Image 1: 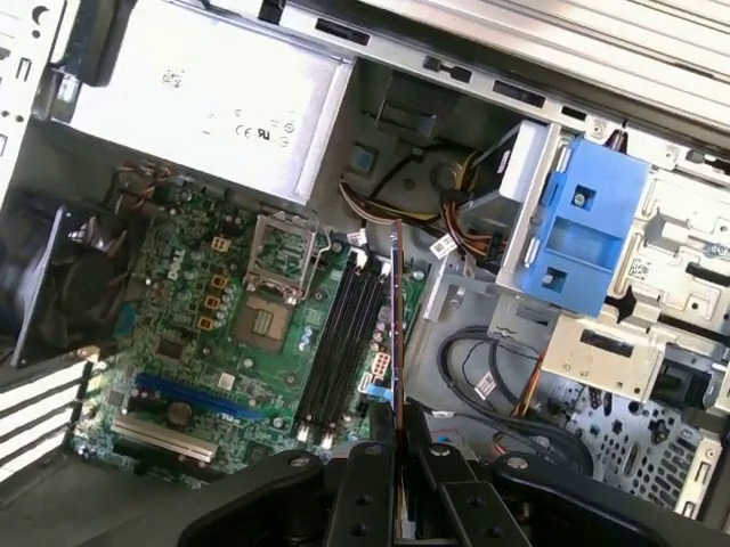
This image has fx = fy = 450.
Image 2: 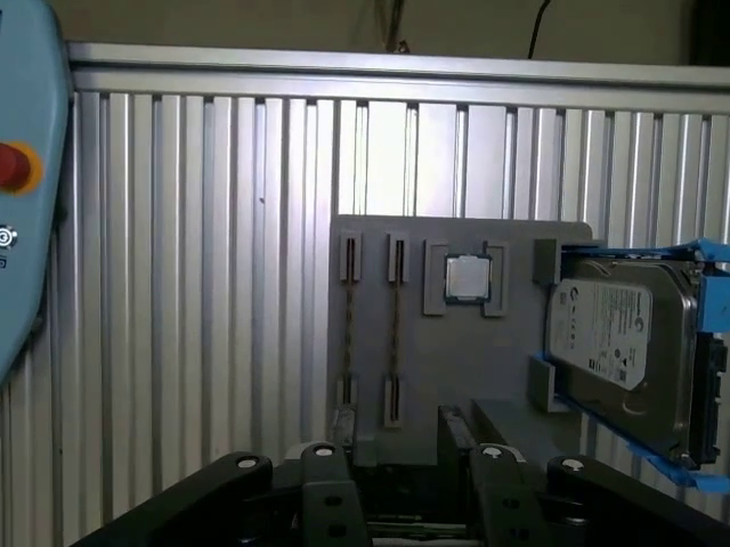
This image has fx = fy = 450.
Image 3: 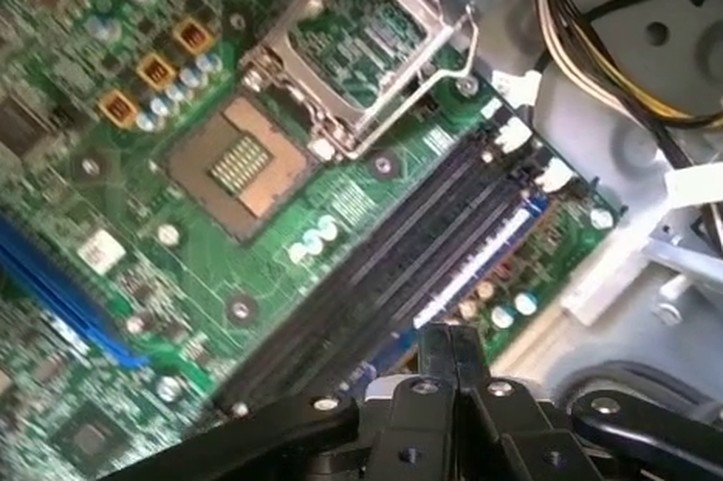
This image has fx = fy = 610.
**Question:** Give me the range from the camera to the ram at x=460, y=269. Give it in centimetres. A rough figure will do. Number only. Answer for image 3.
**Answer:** 22

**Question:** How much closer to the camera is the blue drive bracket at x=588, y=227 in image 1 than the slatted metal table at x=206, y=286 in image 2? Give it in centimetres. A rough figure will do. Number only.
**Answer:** 13

